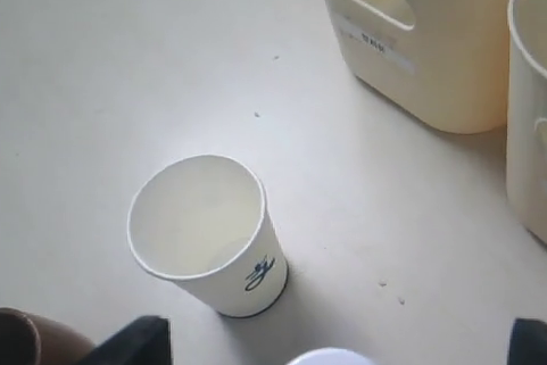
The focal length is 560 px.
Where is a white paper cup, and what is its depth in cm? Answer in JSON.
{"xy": [201, 235], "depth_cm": 35.1}
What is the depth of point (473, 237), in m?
0.348
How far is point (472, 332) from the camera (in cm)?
31.6
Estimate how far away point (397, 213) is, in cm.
36.6
